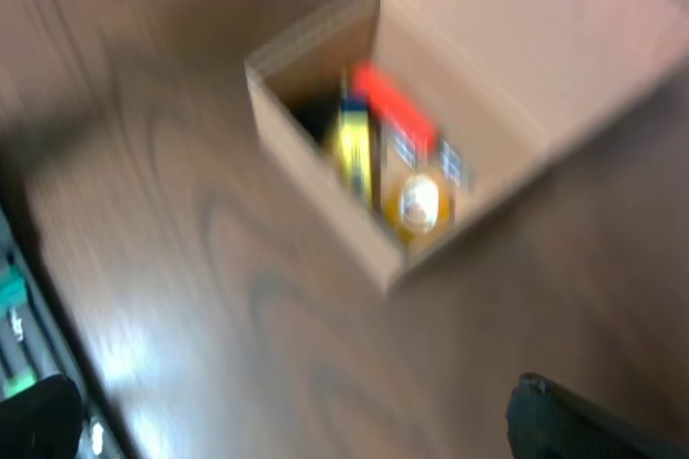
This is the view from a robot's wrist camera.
**Question:** Across and up/down, how far is the box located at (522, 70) from where the TCP is pointing?
**Answer:** right 0.18 m; up 0.05 m

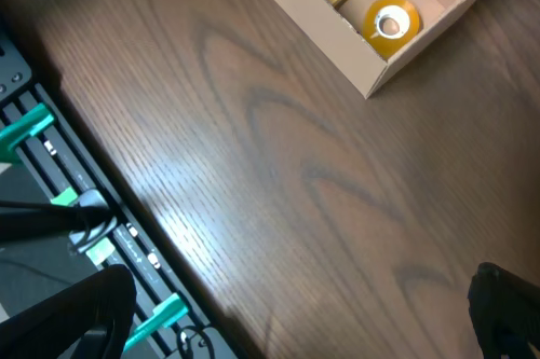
**Question:** Across and up/down, how far is the tape roll from where the TCP is pointing?
**Answer:** right 0.10 m; up 0.06 m

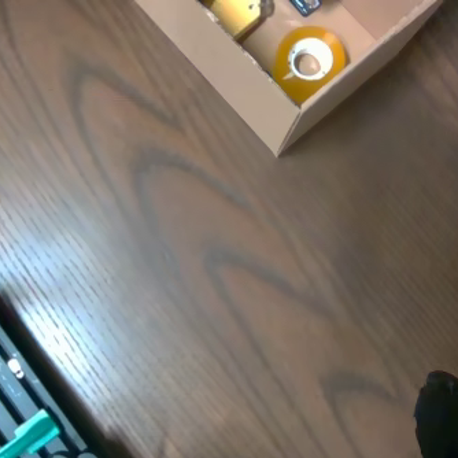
**Question:** Across and up/down, how far is the tape roll from where the TCP is pointing?
**Answer:** right 0.09 m; up 0.06 m

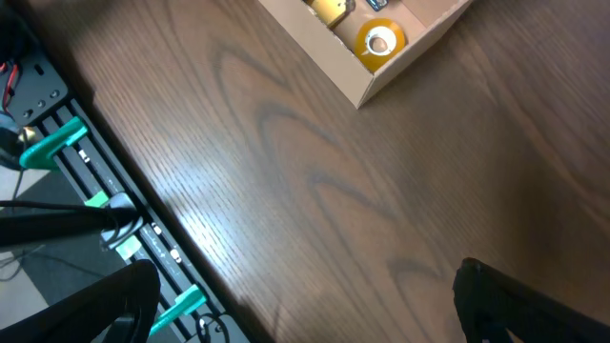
**Question:** Across and up/down, how far is the box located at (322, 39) from where the TCP is pointing?
**Answer:** right 0.02 m; up 0.06 m

